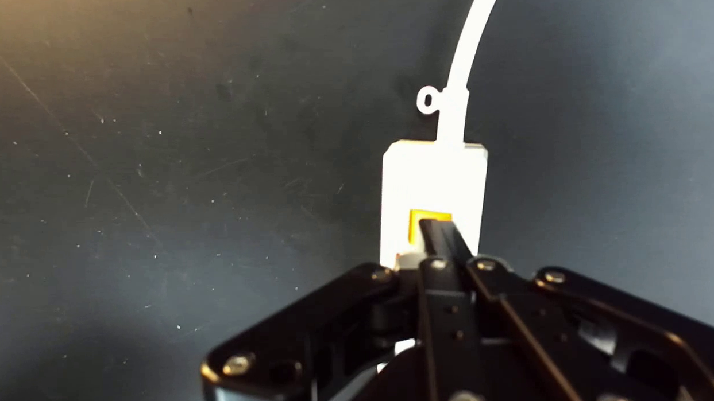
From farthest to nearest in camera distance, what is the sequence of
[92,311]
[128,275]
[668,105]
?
[92,311] > [128,275] > [668,105]

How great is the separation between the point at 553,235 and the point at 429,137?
0.292 ft

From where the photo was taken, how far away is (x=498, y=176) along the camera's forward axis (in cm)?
23.4

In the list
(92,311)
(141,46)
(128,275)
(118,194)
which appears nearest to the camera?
(141,46)

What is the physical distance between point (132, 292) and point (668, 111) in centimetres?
37.2

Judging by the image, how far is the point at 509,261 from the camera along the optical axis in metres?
0.247

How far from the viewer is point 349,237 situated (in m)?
0.270

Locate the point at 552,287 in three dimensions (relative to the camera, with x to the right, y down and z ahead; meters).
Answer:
(0.054, 0.024, 0.116)

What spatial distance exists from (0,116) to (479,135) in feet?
1.120

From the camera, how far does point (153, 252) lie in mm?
316

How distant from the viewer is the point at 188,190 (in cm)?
29.1

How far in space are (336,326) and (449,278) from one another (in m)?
0.038

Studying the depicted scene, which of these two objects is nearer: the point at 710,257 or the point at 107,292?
the point at 710,257

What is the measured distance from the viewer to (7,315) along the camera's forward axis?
383mm

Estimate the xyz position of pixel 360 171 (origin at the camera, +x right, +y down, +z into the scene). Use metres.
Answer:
(0.002, -0.017, 0.255)

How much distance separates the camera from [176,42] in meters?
0.261

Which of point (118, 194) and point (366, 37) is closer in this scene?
point (366, 37)

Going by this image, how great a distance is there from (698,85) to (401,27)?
0.145m

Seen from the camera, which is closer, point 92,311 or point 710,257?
point 710,257

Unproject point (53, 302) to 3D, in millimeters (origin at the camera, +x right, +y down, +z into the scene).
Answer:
(-257, 87, 362)

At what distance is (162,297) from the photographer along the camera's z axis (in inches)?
12.90

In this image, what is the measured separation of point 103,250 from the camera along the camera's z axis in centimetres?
32.9

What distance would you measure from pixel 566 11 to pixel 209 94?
0.205 metres
